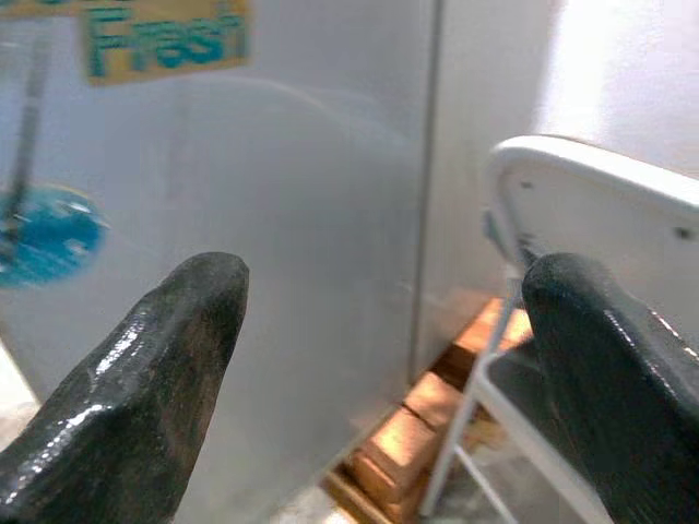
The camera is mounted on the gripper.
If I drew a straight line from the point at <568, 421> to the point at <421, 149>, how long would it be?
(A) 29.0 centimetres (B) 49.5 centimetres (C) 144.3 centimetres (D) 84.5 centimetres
B
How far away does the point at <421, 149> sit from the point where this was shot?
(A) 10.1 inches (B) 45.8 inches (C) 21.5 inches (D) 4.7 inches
C
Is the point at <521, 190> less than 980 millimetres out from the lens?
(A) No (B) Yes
B
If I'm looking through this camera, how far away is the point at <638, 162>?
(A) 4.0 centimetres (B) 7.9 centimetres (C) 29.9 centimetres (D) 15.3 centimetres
C
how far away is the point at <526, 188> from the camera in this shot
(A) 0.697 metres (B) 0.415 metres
B
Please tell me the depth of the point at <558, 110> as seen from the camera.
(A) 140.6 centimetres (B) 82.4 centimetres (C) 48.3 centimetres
B
